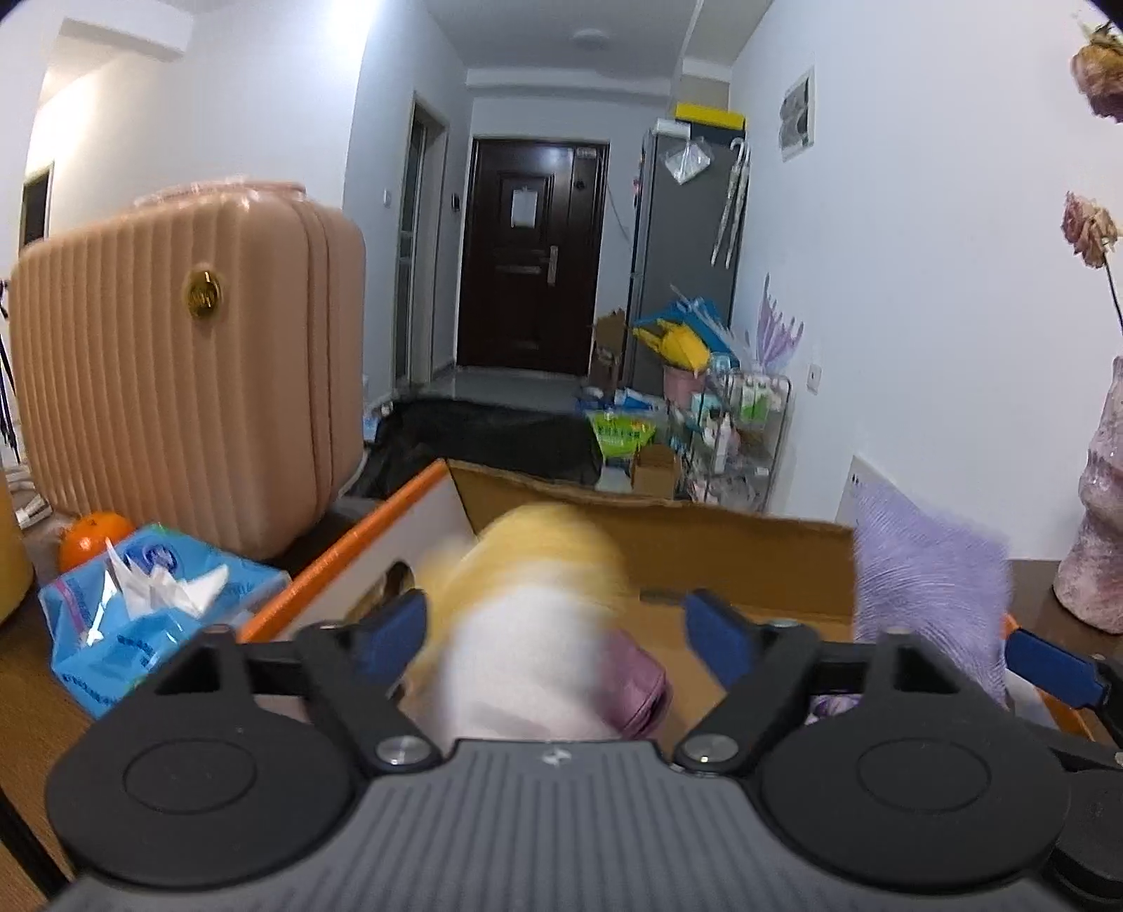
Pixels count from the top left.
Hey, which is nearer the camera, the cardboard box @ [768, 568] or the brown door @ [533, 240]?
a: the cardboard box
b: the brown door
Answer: a
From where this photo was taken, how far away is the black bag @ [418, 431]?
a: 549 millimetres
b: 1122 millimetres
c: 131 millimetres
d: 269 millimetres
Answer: b
